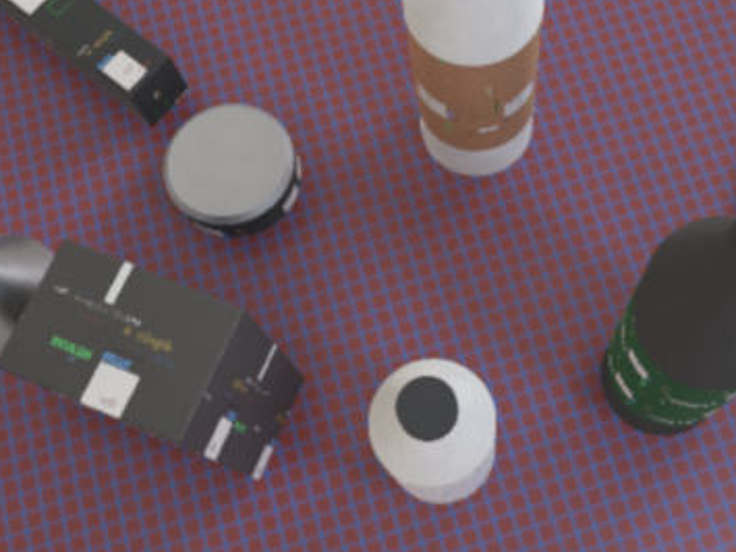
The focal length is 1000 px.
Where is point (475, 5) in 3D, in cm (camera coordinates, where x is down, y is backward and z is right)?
(-13.2, -48.4, 5.3)

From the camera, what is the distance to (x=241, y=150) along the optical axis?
658mm

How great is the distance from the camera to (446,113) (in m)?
0.592

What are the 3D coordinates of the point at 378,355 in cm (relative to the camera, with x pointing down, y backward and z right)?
(5.1, -64.2, 0.7)

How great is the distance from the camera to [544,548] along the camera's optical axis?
59.5cm

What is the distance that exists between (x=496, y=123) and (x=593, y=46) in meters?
0.140

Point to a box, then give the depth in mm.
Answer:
(67,19), 688 mm

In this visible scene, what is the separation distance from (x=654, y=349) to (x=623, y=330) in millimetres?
59

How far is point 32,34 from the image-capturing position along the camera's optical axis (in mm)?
740

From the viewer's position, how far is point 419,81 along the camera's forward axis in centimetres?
58.6

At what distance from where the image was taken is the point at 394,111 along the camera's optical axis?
2.272 feet

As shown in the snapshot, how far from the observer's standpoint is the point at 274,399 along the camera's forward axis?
59.5cm

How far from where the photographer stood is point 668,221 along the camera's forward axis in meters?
0.646
